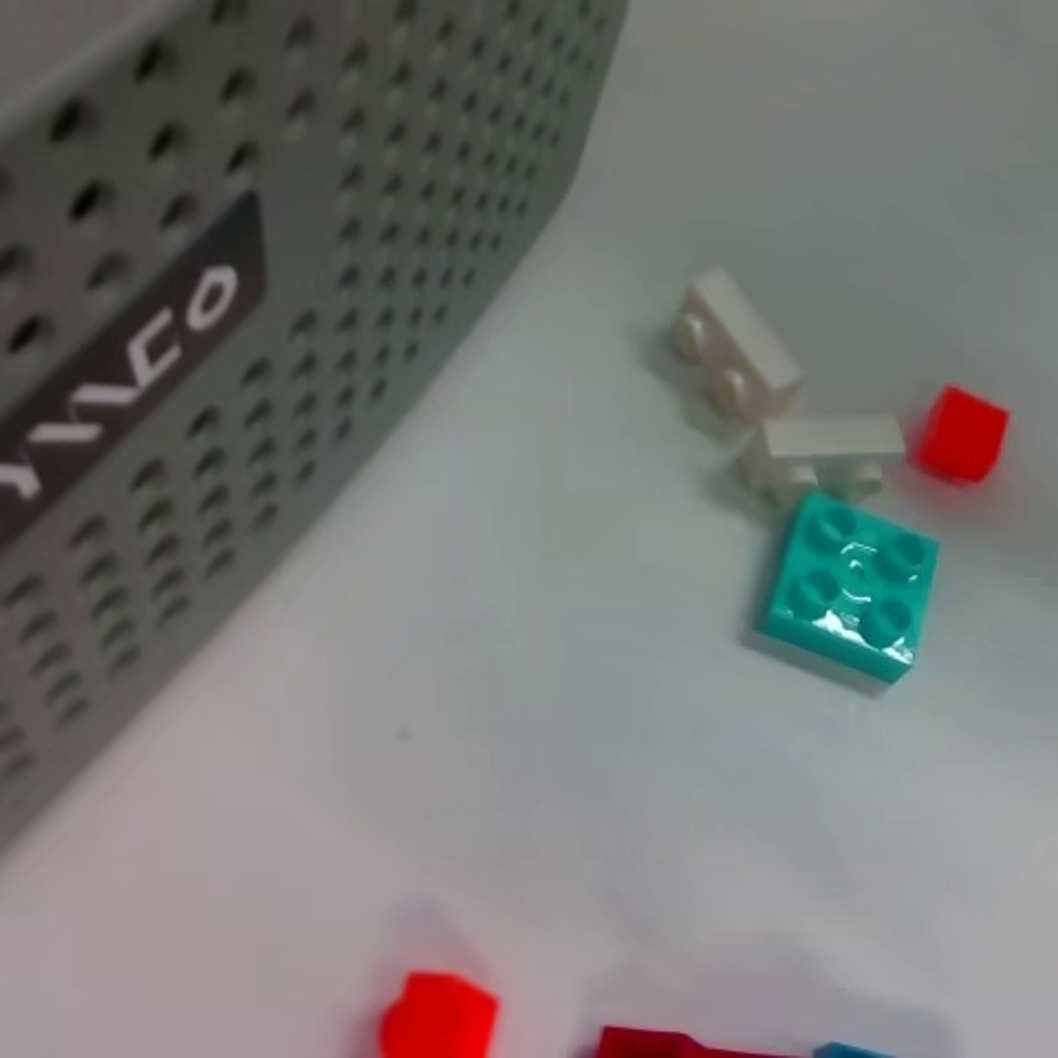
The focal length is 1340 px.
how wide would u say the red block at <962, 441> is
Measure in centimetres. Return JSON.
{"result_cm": 1.6}
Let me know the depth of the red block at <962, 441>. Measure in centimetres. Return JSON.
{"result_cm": 29.7}
